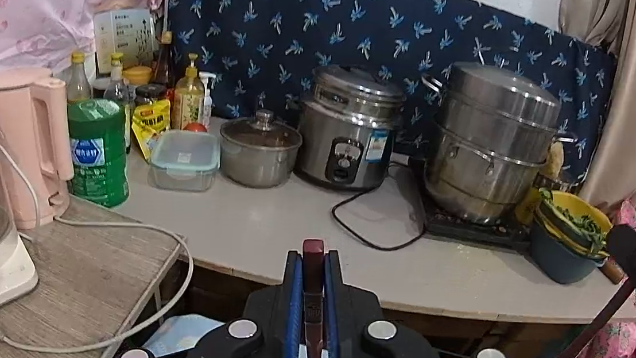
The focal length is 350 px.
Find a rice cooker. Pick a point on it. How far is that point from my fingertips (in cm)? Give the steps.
Where the fingertips would meet: pixel (312, 260), depth ≈ 13.1 cm
Rice cooker: pixel (351, 112), depth ≈ 74.9 cm
Ahead = object depth − fingertip depth = 74.9 − 13.1 = 61.8 cm
Right of the fingertips ≈ 8.3 cm
Down from the fingertips ≈ -15.3 cm
Straight-line distance = √(ahead² + right² + down²) = √(61.8² + 8.3² + (-15.3)²) = 64.2 cm
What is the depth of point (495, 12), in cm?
84.3
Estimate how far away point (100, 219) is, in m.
0.519
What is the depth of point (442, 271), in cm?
62.7
